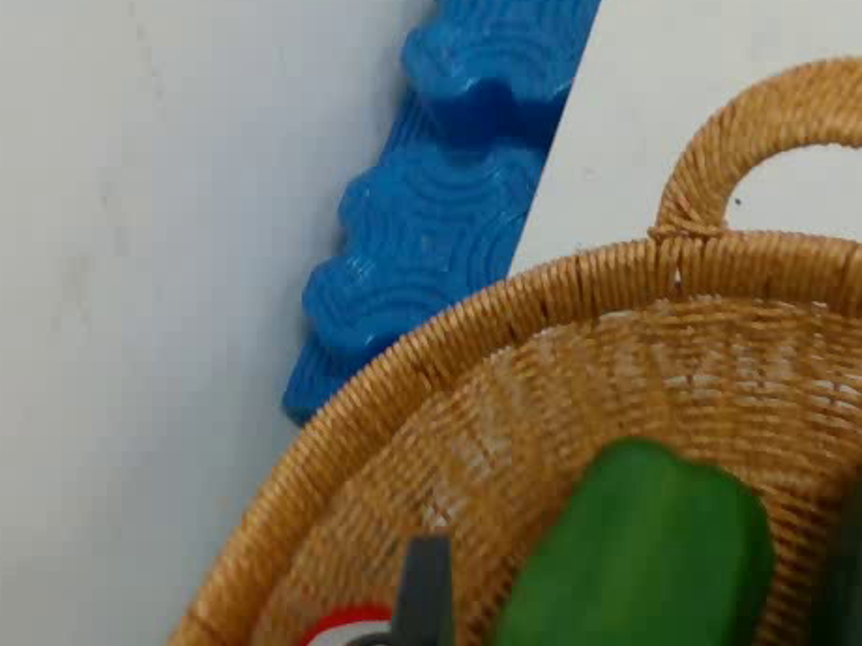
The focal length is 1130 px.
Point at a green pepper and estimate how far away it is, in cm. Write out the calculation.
Location: (639, 588)
Edges: (542, 540), (750, 636)
Size in pixels = √((750 - 542)² + (636 - 540)²) = 229 px
Actual size ≈ 5.7 cm
Depth = focal length · actual size / size in pixels = 1130 · 5.7 / 229 = 28.1 cm
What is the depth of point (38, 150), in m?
0.398
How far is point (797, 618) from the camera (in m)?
0.321
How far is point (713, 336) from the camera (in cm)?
32.4
